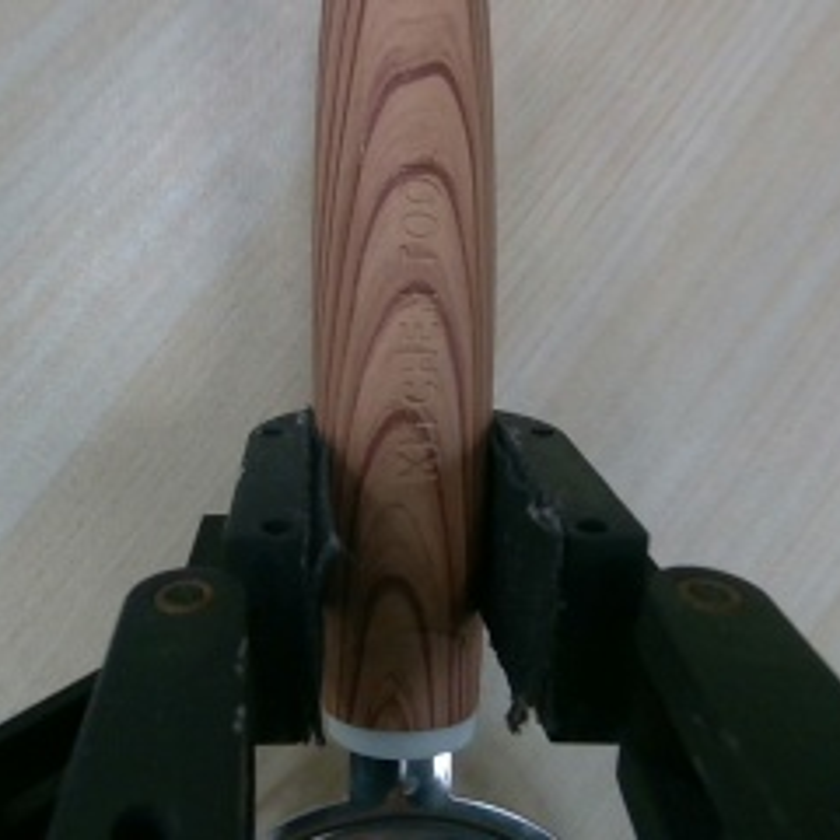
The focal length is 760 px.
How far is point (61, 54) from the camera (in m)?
0.120
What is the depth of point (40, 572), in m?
0.119
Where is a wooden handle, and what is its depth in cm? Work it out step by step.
Location: (404, 334)
Endpoints: (316, 367), (491, 367)
Span in pixels = 491 − 316 = 175 px
Real span ≈ 1.9 cm
Depth = focal length × real span ÷ span in pixels = 760 × 1.9 ÷ 175 = 8.3 cm
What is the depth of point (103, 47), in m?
0.121
